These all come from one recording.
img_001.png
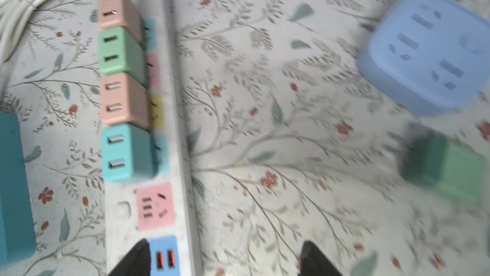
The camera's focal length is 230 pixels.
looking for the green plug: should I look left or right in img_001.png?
Right
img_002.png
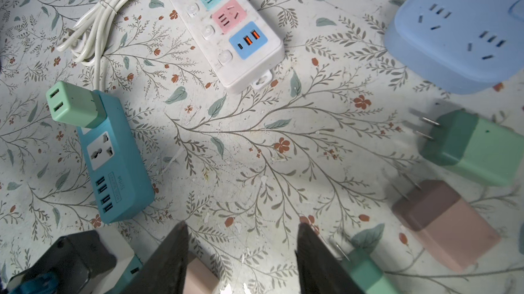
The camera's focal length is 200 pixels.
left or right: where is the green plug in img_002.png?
Left
